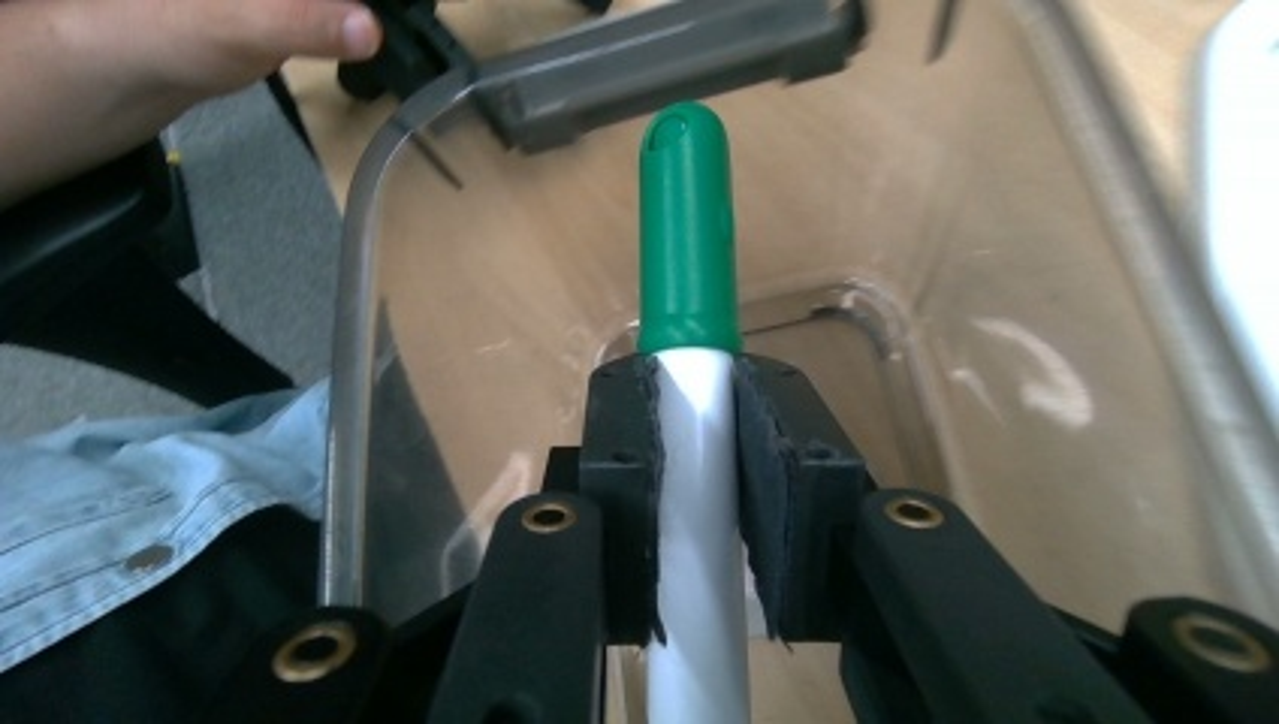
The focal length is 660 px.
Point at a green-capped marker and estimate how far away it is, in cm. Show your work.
Location: (686, 188)
Edge pixels: (641, 227), (731, 227)
Span in pixels = 731 - 641 = 90 px
Real span ≈ 1.5 cm
Distance = focal length × real span / span in pixels = 660 × 1.5 / 90 = 11.0 cm
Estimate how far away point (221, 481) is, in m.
0.295
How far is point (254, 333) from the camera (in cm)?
111.9
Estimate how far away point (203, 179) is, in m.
1.285
